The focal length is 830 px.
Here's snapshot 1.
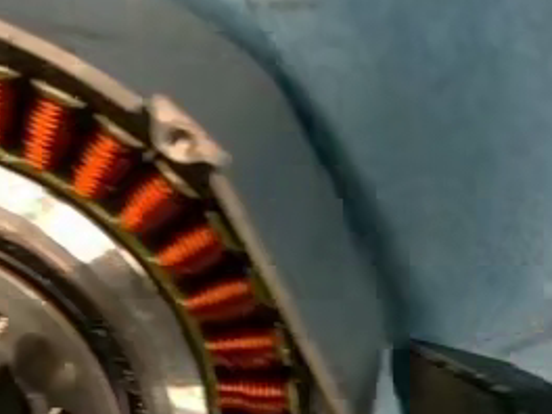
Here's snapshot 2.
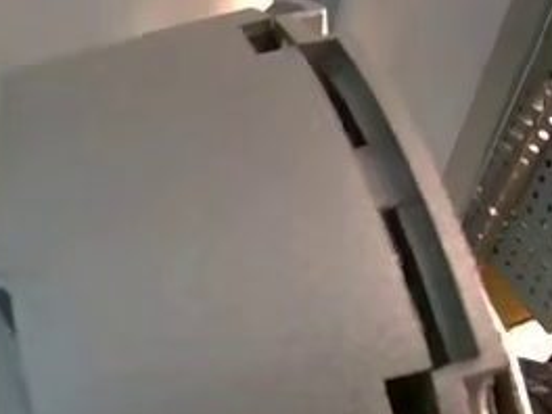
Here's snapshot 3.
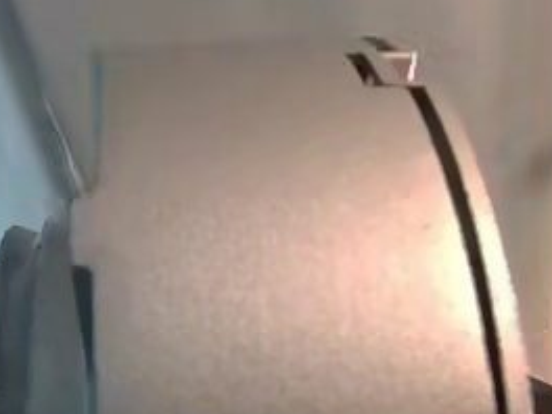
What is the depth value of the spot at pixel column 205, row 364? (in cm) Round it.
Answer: around 6 cm
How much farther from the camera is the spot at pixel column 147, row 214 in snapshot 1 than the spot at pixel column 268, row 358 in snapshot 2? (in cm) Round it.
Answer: 2 cm
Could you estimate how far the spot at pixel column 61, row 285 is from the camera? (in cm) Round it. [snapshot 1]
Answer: around 9 cm
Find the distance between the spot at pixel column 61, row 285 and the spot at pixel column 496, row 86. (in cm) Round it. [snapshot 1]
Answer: around 5 cm
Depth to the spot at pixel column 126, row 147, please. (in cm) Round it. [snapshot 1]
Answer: around 8 cm
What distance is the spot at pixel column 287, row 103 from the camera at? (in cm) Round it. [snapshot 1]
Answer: around 10 cm
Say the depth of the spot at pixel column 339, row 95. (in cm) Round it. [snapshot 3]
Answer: around 8 cm
